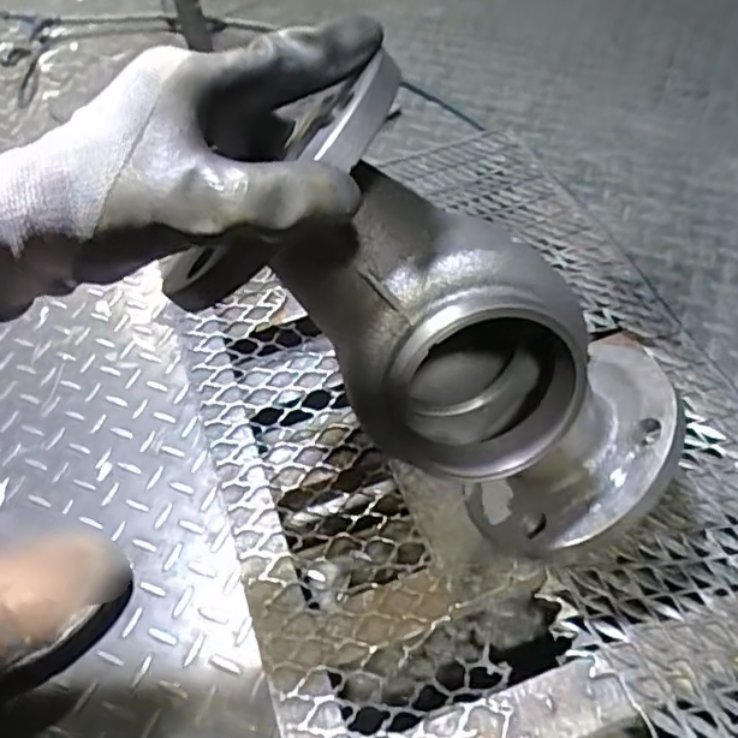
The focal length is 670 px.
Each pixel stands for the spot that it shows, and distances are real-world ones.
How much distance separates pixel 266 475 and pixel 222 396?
0.277 feet

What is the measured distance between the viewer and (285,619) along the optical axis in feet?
1.476

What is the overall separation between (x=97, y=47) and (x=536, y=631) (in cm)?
110.0

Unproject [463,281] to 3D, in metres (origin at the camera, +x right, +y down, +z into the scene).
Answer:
(0.046, -0.042, 0.328)

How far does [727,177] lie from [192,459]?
0.683 metres

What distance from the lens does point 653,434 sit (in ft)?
1.299

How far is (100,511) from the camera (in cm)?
60.9

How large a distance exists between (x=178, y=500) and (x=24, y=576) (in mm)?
134

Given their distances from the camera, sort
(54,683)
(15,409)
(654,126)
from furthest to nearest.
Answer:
(654,126) > (15,409) > (54,683)

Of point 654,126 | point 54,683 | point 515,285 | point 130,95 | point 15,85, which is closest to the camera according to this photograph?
point 130,95

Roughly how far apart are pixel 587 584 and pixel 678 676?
0.242 ft

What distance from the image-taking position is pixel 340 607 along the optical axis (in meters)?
0.455

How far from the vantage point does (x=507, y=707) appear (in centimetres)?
40.9

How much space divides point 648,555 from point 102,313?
2.003ft

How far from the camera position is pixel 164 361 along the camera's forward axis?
714 mm

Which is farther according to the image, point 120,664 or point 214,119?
point 120,664

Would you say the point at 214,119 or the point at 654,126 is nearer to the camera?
the point at 214,119

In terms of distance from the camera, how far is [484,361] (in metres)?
0.465

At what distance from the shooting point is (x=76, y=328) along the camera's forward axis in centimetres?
74.7

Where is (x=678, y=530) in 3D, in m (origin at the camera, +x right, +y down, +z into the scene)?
(0.216, 0.113, 0.470)

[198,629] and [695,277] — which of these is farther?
[695,277]

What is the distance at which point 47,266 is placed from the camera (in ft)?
0.844

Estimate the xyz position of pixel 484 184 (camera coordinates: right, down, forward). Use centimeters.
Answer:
(11.9, -19.0, 69.1)
